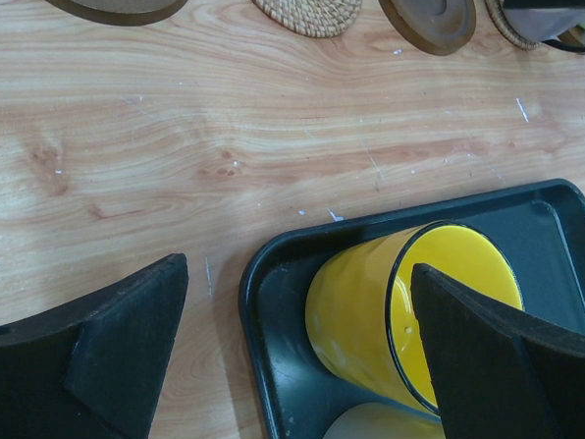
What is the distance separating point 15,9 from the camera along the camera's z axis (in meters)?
0.197

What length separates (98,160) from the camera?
0.656ft

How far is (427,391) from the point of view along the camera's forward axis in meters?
0.183

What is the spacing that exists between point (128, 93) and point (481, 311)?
0.205m

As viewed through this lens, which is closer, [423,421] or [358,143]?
[423,421]

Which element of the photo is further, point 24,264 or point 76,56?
point 76,56

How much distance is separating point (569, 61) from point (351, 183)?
360mm

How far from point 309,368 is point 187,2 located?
0.237 m

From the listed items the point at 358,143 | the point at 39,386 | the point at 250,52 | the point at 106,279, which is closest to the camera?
the point at 39,386

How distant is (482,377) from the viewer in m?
0.089

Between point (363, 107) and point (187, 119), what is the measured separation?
0.131m

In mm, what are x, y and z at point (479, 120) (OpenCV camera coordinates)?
(168, -89, 339)

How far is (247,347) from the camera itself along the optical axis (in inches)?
7.95

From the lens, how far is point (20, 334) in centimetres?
7.1

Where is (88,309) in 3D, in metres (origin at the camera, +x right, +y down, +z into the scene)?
(-0.048, 0.021, 0.090)

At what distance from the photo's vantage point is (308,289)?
234 millimetres

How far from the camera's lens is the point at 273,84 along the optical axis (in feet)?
0.835

